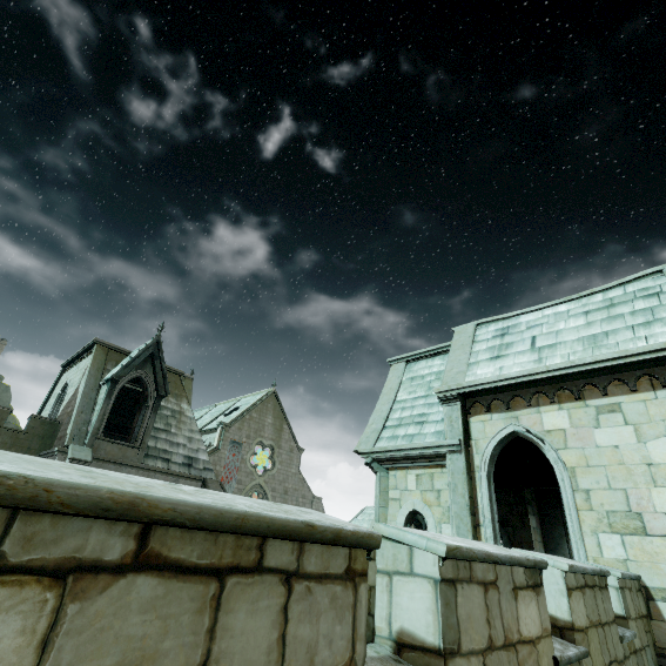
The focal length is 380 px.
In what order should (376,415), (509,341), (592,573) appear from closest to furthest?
(592,573) → (509,341) → (376,415)

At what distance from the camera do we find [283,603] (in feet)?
5.54

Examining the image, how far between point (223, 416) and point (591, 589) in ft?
143

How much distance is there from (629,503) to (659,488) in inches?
25.6

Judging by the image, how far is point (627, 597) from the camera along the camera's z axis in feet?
21.6

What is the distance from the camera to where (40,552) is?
3.64 ft

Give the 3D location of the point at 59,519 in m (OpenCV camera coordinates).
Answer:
(-0.88, 0.60, 1.17)

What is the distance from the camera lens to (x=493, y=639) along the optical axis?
116 inches

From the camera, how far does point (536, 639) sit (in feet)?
11.6

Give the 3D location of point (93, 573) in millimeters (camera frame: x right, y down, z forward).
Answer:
(-792, 797, 1208)

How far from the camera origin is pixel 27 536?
1.11 meters

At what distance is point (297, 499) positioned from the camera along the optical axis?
43633 mm

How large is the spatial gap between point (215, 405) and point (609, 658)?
5188 cm

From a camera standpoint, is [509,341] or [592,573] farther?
[509,341]

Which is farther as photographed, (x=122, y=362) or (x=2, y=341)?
(x=2, y=341)

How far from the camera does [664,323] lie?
29.5 feet

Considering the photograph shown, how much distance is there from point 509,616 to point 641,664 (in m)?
5.09

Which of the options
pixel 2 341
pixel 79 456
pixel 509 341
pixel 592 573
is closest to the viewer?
pixel 592 573

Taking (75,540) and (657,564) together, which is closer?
(75,540)

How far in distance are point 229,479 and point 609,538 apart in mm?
35495

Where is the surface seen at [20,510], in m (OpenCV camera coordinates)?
(-0.95, 0.54, 1.11)

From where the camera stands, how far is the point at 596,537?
8367 mm

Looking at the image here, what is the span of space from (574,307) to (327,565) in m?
11.9
